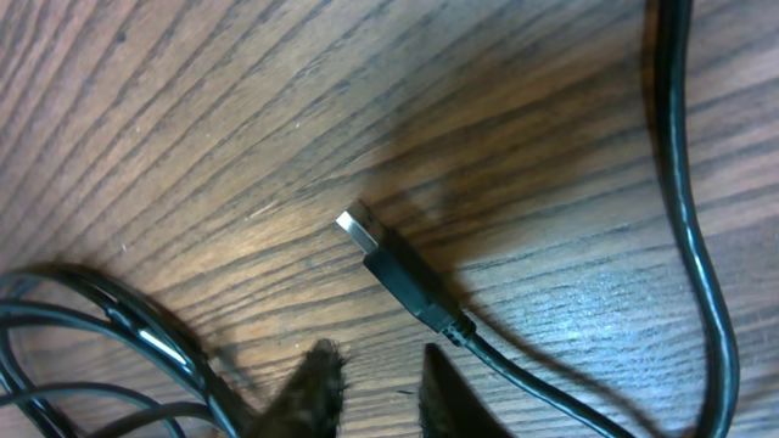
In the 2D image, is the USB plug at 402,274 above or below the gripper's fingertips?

above

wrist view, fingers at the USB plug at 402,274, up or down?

up

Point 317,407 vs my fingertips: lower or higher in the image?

lower

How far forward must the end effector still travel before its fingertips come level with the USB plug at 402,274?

around 0.017 m

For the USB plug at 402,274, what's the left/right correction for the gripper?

0.004 m to the right

